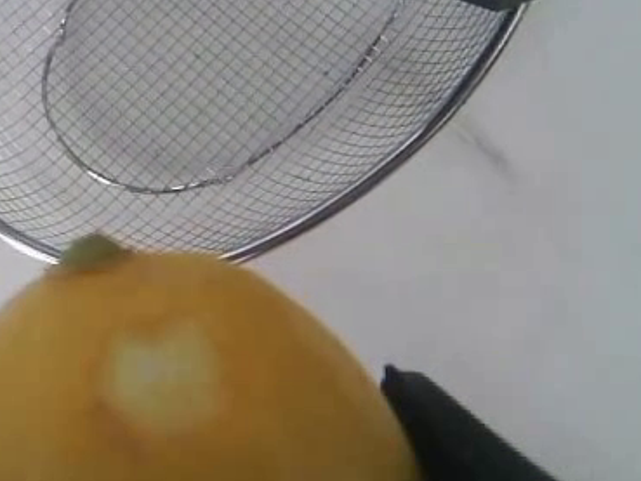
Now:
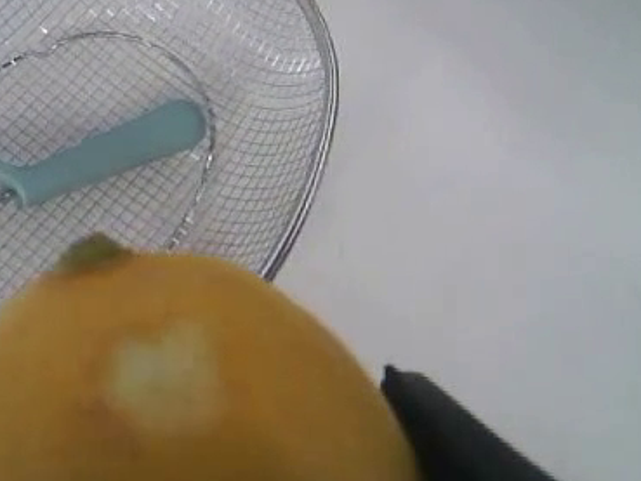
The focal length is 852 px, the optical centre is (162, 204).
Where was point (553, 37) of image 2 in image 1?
out of view
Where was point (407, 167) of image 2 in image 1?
out of view
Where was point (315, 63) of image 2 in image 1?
out of view
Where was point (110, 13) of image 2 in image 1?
out of view
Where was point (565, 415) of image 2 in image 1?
out of view
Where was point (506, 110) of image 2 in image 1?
out of view
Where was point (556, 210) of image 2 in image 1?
out of view
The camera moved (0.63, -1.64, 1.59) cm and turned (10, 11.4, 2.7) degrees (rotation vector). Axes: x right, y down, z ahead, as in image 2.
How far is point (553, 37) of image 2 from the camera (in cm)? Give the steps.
Match in image 1: out of view, so can't triangulate
Depth ≈ 50.6 cm
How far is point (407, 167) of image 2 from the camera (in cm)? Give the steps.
Match in image 1: out of view, so can't triangulate
Depth ≈ 44.7 cm
